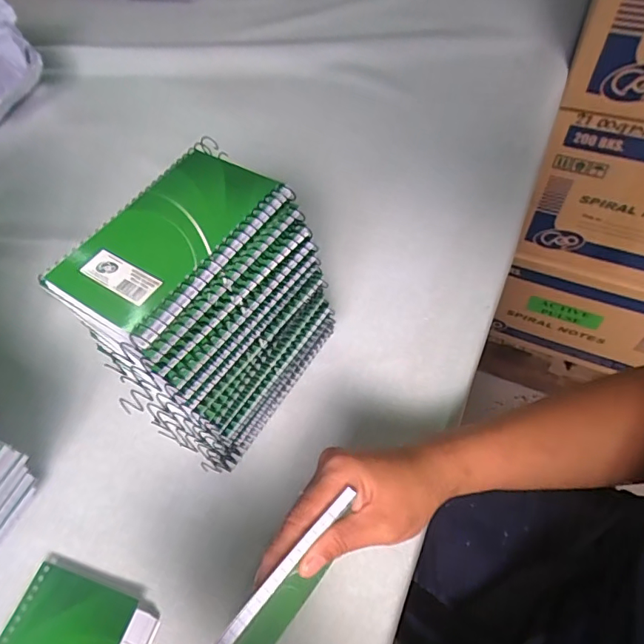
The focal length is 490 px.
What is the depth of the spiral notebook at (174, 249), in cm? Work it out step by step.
Edges: (238, 165), (88, 317)
Real size ≈ 12.7 cm
Apparent size = √((238 − 88)² + (317 − 165)²) = 214 px
Distance from the camera = focal length × real size / apparent size = 490 × 12.7 / 214 = 29.1 cm
